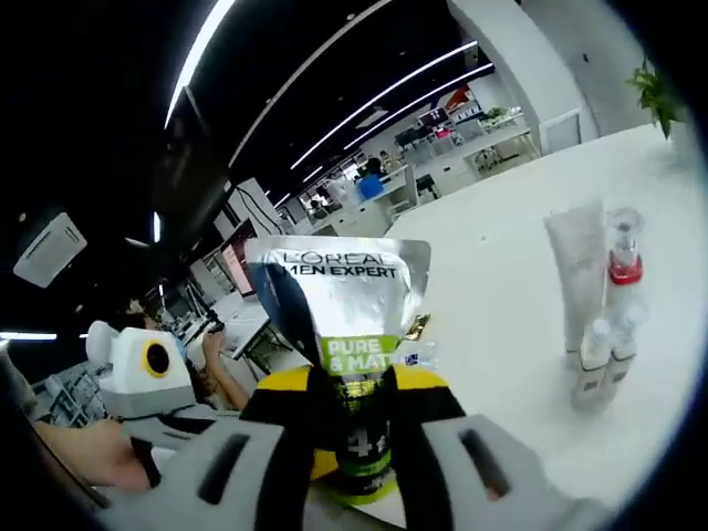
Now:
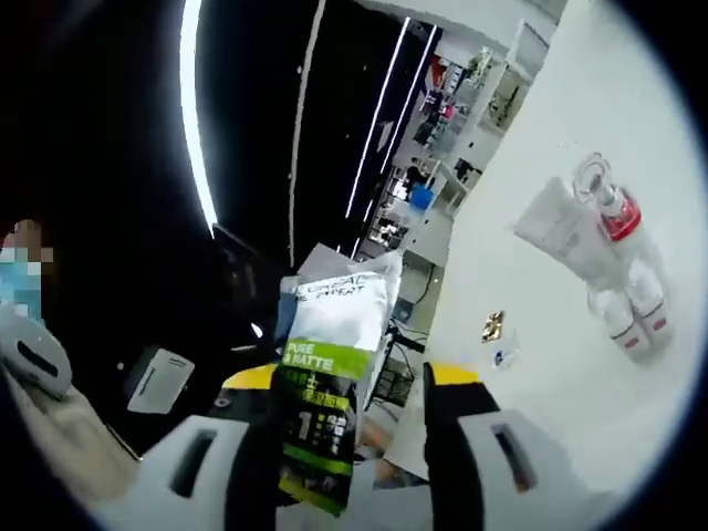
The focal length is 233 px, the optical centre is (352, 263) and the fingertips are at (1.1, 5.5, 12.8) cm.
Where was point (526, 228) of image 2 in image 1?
[558, 224]
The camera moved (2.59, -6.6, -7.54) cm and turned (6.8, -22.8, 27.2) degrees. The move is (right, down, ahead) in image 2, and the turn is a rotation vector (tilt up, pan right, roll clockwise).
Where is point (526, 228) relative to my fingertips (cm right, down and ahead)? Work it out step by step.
Same point in image 1: (558, 224)
Lens distortion: too large to triangulate
Depth ≈ 13.8 cm
Right of the camera ≈ 13.1 cm
Down from the camera ≈ -2.7 cm
Offset = (right, down, depth) − fingertips = (13.1, -2.7, 13.8) − (1.1, 5.5, 12.8) = (12.0, -8.2, 1.0) cm
Is that point where the fingertips would close? no
